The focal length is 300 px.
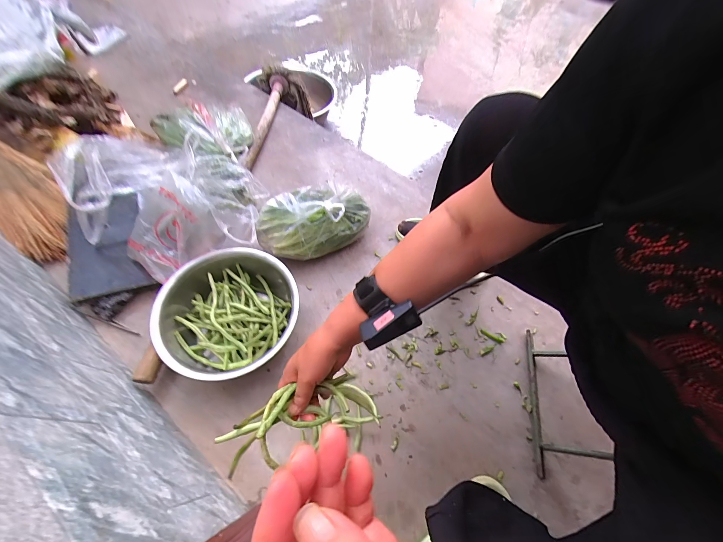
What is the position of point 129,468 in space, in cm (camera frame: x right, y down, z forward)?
(-26.5, 22.5, 34.7)

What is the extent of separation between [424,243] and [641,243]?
19.5cm

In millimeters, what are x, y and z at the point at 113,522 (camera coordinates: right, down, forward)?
(-215, 218, 263)

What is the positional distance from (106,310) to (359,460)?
2.332 feet

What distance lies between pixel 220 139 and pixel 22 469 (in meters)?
0.79

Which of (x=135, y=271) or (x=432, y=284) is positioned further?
(x=135, y=271)

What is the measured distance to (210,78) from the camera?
107.2 cm

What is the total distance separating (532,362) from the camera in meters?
0.64

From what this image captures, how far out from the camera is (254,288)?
2.323 ft

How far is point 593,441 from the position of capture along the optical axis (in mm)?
598

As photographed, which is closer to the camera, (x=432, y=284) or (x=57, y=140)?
(x=432, y=284)

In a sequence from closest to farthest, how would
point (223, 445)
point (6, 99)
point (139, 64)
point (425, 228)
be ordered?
point (425, 228), point (223, 445), point (6, 99), point (139, 64)

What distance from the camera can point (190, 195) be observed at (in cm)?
61.3

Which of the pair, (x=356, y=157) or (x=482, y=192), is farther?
(x=356, y=157)

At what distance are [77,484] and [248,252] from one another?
442 mm

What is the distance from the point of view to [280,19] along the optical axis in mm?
2184

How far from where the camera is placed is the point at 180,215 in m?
0.63

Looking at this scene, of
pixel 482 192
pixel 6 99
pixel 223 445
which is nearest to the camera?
pixel 482 192

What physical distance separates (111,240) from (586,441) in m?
1.12

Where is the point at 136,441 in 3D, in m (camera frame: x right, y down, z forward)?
(-0.300, 0.228, 0.406)

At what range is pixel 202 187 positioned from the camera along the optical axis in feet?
2.24

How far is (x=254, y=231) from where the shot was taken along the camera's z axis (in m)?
0.69

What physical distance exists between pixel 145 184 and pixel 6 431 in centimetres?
53.5
